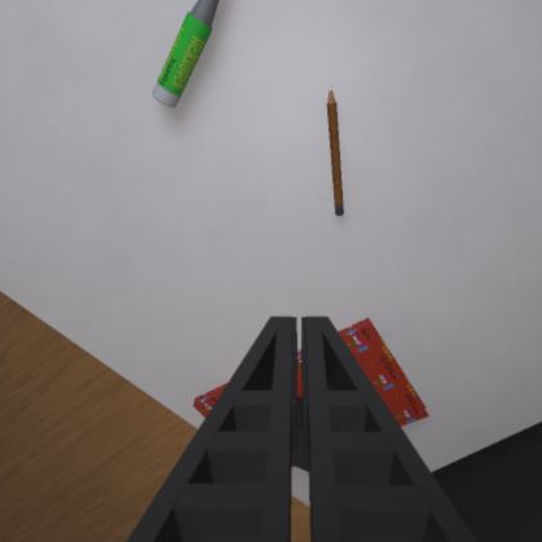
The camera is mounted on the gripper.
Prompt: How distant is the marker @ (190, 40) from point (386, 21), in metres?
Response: 0.138 metres

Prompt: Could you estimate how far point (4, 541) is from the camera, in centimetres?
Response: 190.3 centimetres

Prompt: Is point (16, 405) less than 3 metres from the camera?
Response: yes

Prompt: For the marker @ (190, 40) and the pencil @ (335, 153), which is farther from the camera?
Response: the pencil

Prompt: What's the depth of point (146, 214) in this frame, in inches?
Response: 13.8 inches

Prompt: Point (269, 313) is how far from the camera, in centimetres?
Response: 40.0 centimetres

